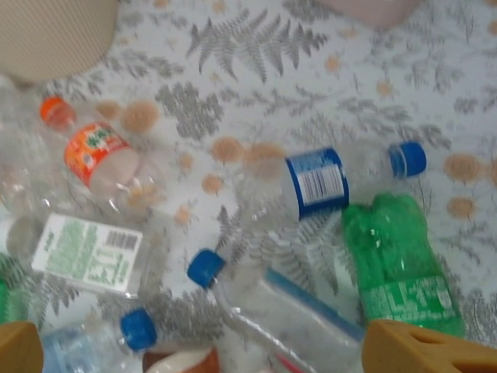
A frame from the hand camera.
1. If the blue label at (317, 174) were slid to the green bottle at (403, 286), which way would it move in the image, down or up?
down
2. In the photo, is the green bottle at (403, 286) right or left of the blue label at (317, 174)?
right
